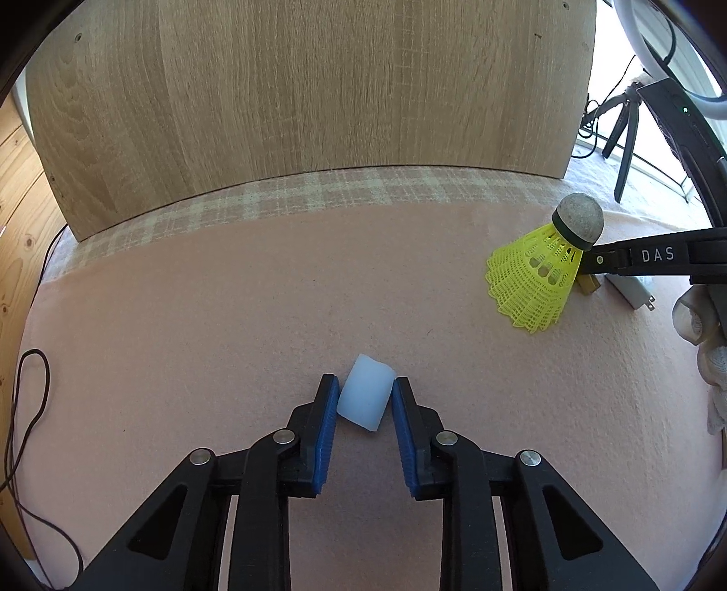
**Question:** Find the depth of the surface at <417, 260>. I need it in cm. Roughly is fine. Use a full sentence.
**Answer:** Judging by eye, the surface at <417, 260> is 15 centimetres from the camera.

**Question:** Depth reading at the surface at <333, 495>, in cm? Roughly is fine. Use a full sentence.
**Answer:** The camera is separated from the surface at <333, 495> by 10 centimetres.

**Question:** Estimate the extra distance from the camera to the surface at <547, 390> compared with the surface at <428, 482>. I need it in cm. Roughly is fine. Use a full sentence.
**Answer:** Relative to the surface at <428, 482>, the surface at <547, 390> is further back by 6 centimetres.

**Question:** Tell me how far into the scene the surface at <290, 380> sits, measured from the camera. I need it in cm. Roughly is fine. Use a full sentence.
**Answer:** Looking through the camera, the surface at <290, 380> is about 12 centimetres away.

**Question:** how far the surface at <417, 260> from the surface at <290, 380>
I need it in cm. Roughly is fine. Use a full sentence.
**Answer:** The distance of the surface at <417, 260> from the surface at <290, 380> is about 9 centimetres.

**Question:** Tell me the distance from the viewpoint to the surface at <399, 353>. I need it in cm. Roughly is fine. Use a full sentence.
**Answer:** The surface at <399, 353> appears at a camera distance of 13 centimetres.

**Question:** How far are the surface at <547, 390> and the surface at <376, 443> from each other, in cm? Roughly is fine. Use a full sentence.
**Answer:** The surface at <376, 443> lies at a distance from the surface at <547, 390> of about 9 centimetres.

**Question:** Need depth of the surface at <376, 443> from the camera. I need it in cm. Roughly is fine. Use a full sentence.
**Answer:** The estimated depth of the surface at <376, 443> from the camera is 11 centimetres.

